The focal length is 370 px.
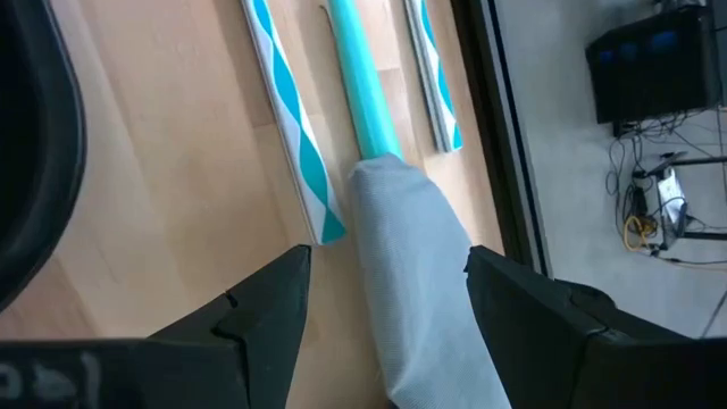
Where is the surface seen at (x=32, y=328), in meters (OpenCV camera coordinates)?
(-0.107, 0.041, 0.118)

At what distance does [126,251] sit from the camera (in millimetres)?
134

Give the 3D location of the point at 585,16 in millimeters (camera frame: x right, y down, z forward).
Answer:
(1252, -1044, 2035)

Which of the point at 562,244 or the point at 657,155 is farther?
the point at 657,155

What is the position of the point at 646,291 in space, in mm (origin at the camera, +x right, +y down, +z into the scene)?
(1918, 593, 2447)

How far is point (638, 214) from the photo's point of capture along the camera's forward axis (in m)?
2.364

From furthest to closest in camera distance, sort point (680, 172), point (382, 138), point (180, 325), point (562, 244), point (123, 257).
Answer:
point (680, 172)
point (562, 244)
point (382, 138)
point (123, 257)
point (180, 325)

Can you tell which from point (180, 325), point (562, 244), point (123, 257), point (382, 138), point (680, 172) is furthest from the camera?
point (680, 172)

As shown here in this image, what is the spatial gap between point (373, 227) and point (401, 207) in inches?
0.67

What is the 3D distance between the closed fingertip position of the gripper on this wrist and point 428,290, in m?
0.058

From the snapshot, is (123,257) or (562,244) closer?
(123,257)

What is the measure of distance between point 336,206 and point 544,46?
6.712 ft

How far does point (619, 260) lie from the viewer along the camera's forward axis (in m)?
2.242

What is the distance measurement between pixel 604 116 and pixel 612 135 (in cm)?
21.2

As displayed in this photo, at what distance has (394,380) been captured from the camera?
0.467ft

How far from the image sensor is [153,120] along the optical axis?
0.464 feet

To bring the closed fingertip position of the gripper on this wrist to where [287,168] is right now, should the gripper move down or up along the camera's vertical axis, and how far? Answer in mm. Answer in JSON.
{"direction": "up", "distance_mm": 35}

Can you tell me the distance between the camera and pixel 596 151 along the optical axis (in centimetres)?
210.3

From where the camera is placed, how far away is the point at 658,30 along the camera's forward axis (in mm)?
1761

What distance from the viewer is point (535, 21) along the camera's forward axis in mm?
1791

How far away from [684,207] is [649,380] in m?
3.227

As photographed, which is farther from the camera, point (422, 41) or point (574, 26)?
point (574, 26)

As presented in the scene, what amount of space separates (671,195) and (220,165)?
3016 millimetres

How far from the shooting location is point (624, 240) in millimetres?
2280

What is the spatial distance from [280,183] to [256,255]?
0.034m

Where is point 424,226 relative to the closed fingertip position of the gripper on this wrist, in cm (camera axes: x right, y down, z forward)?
(1.7, -0.8, 5.6)

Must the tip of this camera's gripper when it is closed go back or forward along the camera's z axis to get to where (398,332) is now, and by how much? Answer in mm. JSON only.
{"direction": "forward", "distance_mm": 35}
